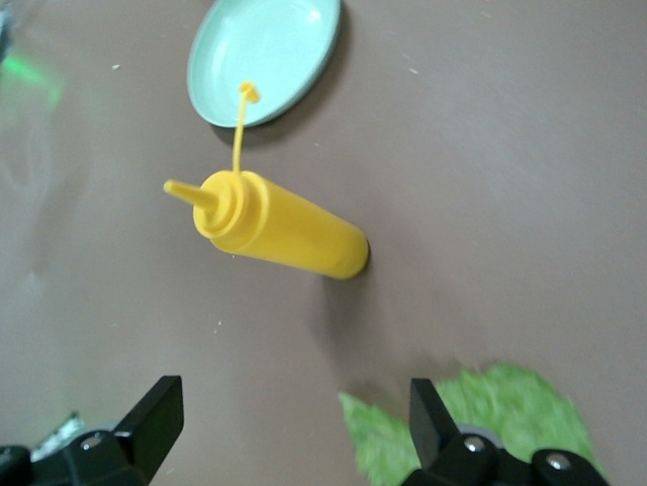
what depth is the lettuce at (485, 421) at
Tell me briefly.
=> Maybe 24.8cm.
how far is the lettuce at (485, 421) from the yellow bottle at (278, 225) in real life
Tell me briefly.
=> 18.1cm or so.
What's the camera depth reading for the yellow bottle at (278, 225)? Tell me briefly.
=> About 21.8cm.
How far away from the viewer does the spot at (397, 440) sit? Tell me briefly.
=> Depth: 27.1cm.
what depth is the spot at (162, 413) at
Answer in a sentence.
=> It's about 13.1cm away.
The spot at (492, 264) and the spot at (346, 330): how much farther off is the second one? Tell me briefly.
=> 4.5cm more distance.
